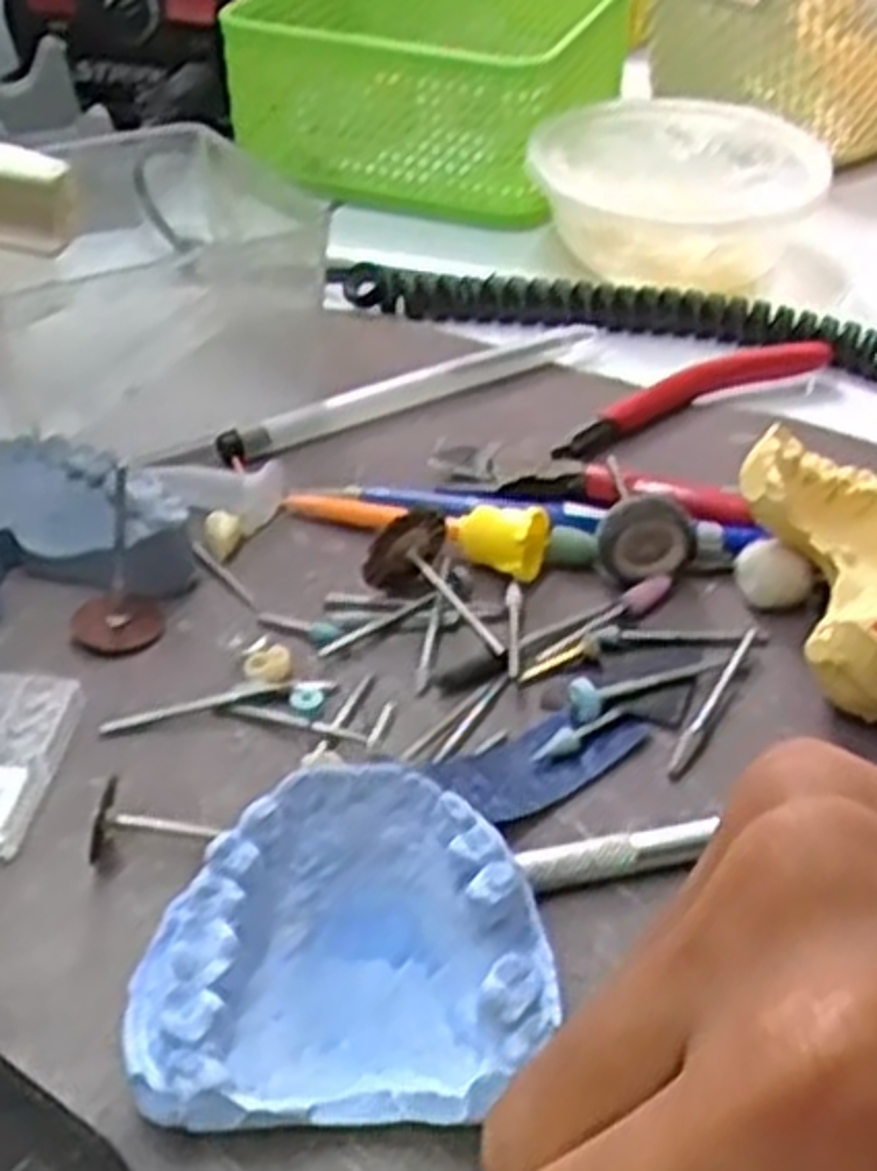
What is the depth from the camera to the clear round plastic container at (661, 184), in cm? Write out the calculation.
Opposite edges: (527, 159), (829, 192)
True size parallel to the image plane ≈ 10.9 cm
Apparent size = √((829 − 527)² + (192 − 159)²) = 304 px
Focal length ≈ 1440 px
Depth = focal length × true size ÷ apparent size = 1440 × 10.9 ÷ 304 = 51.6 cm
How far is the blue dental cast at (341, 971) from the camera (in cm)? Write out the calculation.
Opposite edges: (126, 994), (562, 997)
True size parallel to the image plane ≈ 7.5 cm
Apparent size = √((562 − 126)² + (997 − 994)²) = 436 px
Depth = focal length × true size ÷ apparent size = 1440 × 7.5 ÷ 436 = 24.8 cm
